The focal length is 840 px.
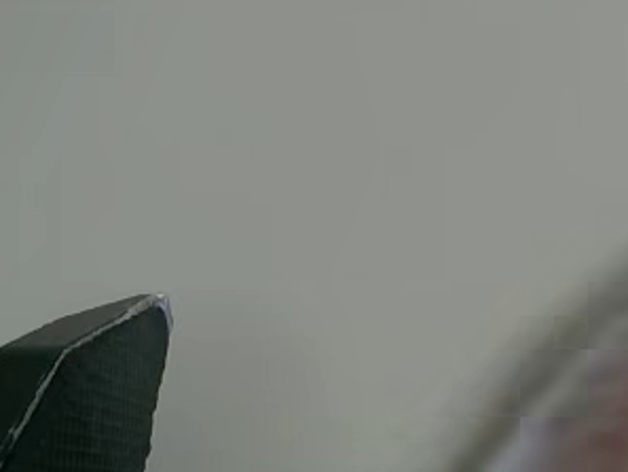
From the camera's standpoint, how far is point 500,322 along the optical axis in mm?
140

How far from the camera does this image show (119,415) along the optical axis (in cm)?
8.8

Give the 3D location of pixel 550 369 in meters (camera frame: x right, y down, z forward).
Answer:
(0.038, 0.022, 0.132)

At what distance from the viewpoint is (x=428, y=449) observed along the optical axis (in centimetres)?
13.0

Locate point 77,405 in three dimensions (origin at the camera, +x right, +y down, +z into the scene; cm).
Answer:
(-2.1, 1.5, 7.6)

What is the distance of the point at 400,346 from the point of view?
14.3cm

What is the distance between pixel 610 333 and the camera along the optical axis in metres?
0.132

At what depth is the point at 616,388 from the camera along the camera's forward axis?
12.5cm

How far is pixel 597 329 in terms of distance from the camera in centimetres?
13.3

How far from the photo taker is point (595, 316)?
0.135 meters

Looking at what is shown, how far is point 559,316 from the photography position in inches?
5.40
